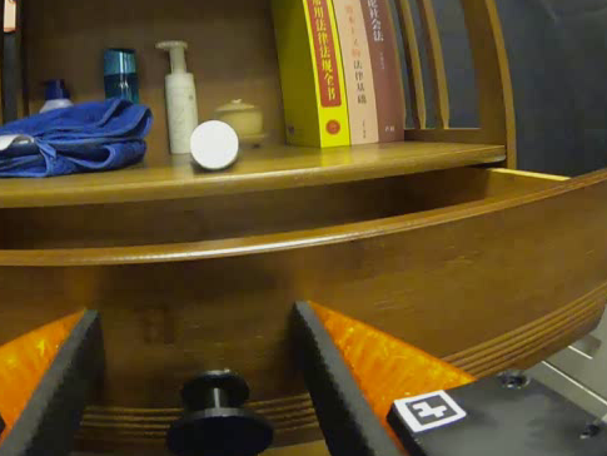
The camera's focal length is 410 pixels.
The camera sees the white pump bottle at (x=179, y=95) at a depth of 58.1 centimetres.
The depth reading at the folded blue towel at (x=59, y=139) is 34.4 centimetres.
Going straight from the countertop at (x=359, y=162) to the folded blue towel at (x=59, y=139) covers 29.1 centimetres.
